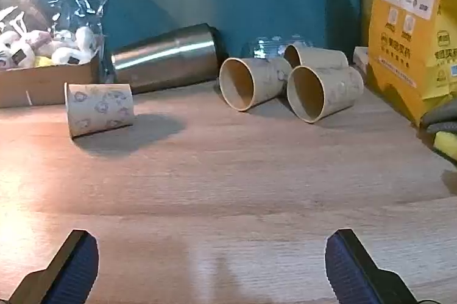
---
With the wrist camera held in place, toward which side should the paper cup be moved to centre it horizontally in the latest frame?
left
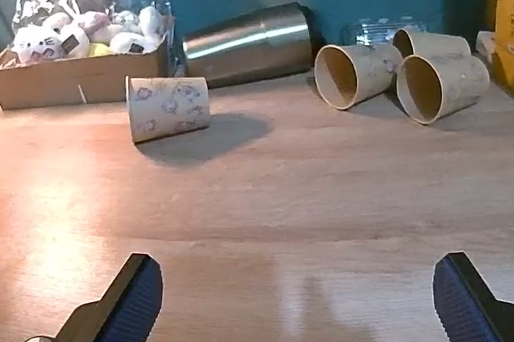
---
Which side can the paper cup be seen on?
left
